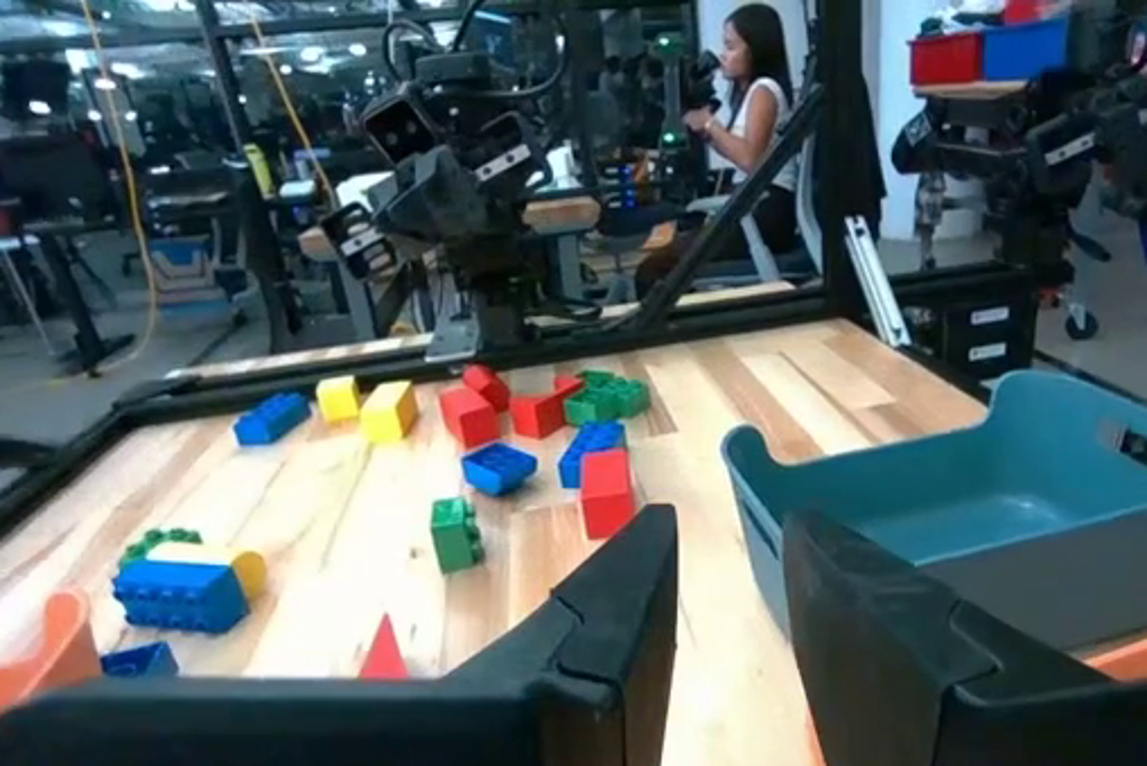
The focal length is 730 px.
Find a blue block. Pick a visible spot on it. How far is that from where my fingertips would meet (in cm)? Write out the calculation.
Where the fingertips would meet: pixel (736, 541), depth ≈ 11.0 cm
Blue block: pixel (177, 595), depth ≈ 34.6 cm
Ahead = object depth − fingertip depth = 34.6 − 11.0 = 23.6 cm
Right of the fingertips ≈ -24.5 cm
Down from the fingertips ≈ 6.8 cm
Distance = √(ahead² + right² + down²) = √(23.6² + (-24.5)² + 6.8²) = 34.7 cm
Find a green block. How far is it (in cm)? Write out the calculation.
Location: (452, 516)
Edges: (447, 500), (463, 569)
Size in the image = √((463 − 447)² + (569 − 500)²) = 71 px
Physical size ≈ 3.7 cm
Distance = focal length × physical size / size in the image = 730 × 3.7 / 71 = 38.0 cm
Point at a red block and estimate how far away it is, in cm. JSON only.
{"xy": [608, 500], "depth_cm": 39.0}
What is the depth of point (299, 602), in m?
0.362
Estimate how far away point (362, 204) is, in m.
0.551
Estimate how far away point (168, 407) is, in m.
0.591
